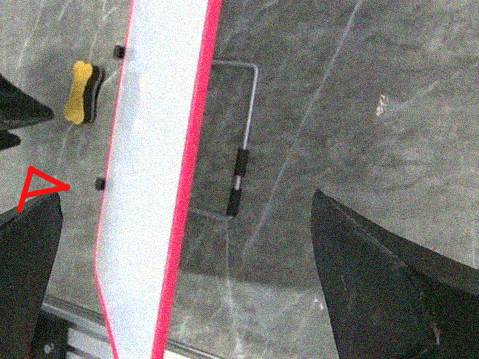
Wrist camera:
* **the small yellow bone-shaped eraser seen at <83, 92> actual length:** 0.076 metres
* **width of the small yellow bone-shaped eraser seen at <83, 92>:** 0.034 metres
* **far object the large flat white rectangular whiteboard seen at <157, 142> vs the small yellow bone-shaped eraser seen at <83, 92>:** the small yellow bone-shaped eraser
